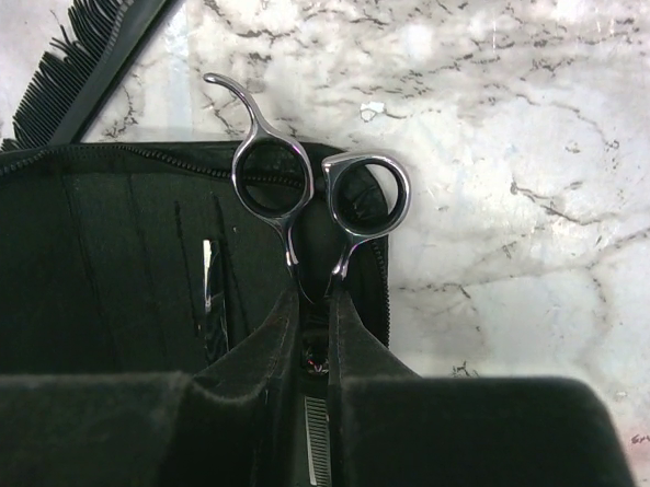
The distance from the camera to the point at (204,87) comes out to 137 millimetres.
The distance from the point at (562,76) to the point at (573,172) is 28 millimetres.
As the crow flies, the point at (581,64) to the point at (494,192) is 42 millimetres.
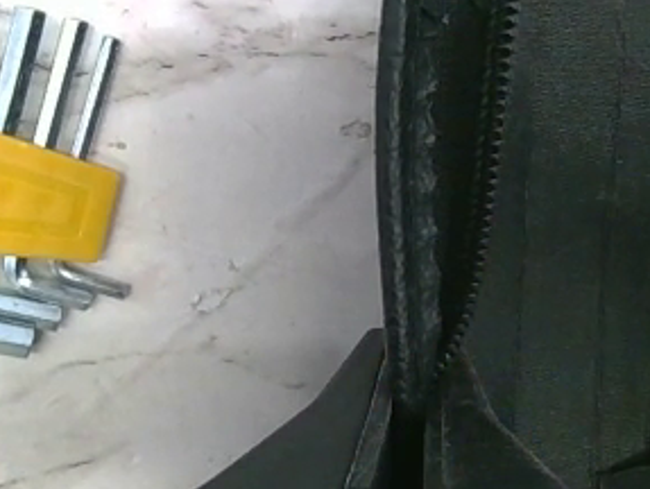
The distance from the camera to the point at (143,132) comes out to 168 millimetres.
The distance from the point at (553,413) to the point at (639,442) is 25 millimetres.
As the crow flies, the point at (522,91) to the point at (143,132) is 75 millimetres.
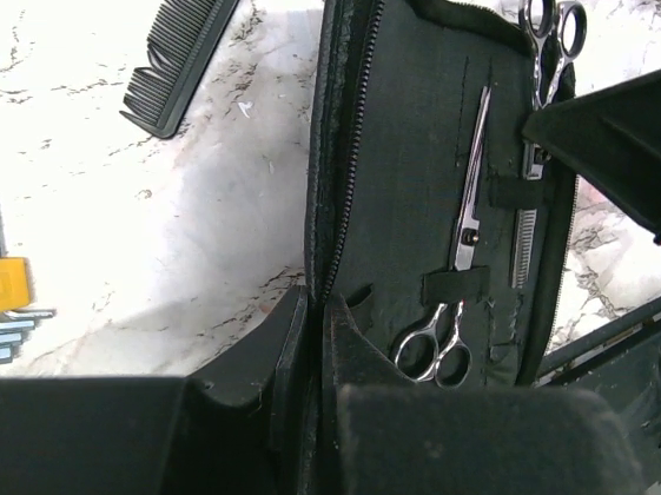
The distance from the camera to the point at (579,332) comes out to 289 millimetres.
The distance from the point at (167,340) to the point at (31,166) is 80 millimetres.
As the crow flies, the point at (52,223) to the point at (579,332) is 292 millimetres.
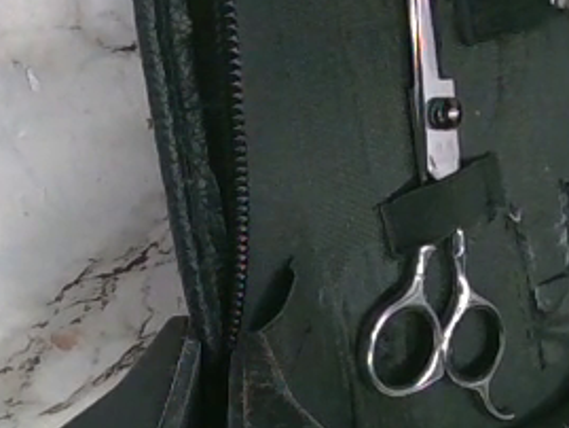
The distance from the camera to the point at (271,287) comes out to 187 millimetres.
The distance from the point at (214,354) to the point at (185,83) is 44 millimetres.
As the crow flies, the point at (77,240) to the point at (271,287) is 47 millimetres.
